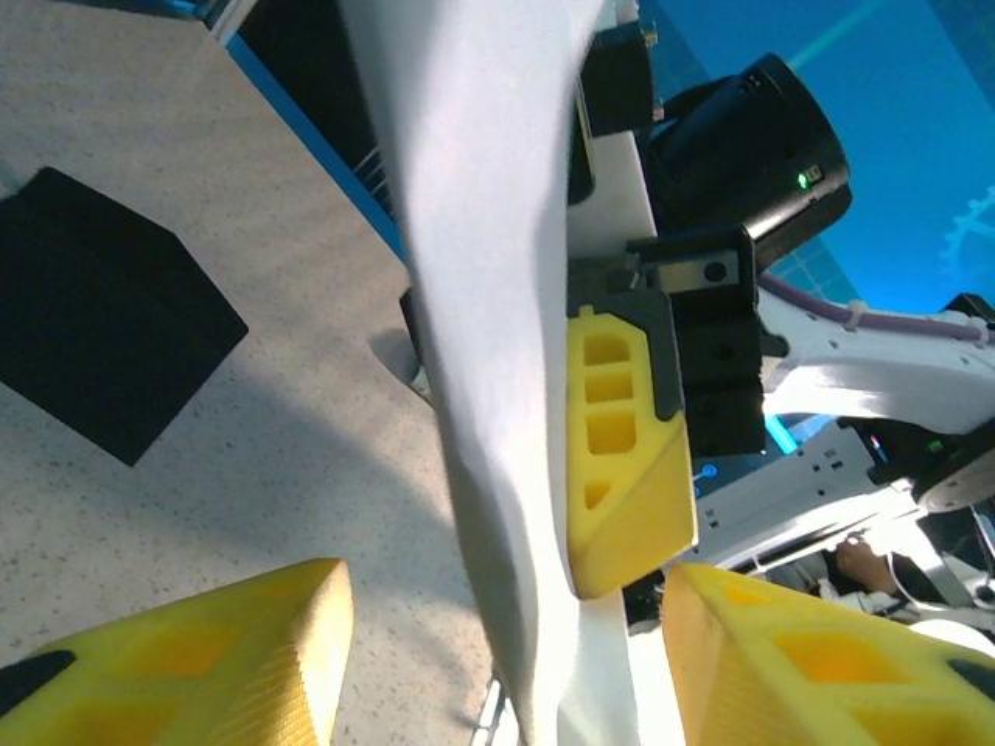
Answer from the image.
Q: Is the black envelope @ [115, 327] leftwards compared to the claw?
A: yes
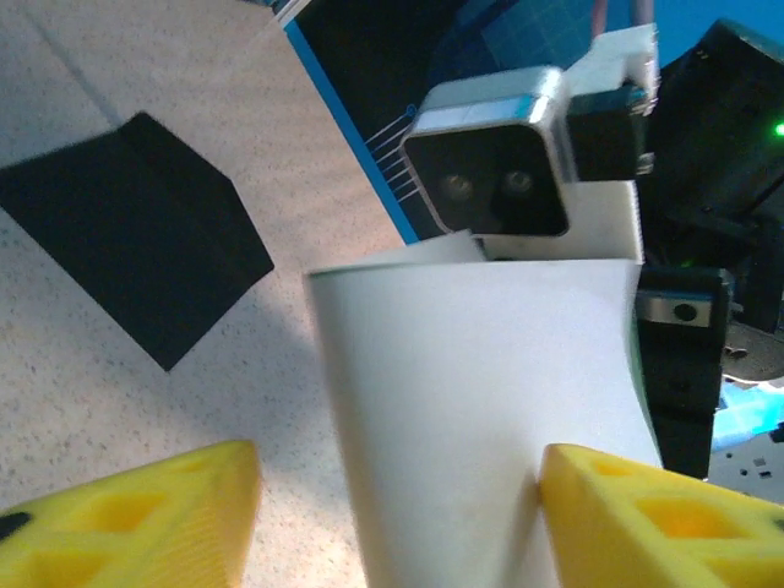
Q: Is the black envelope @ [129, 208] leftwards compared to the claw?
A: yes
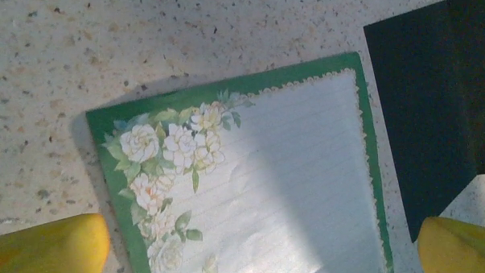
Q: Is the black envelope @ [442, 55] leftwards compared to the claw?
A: no
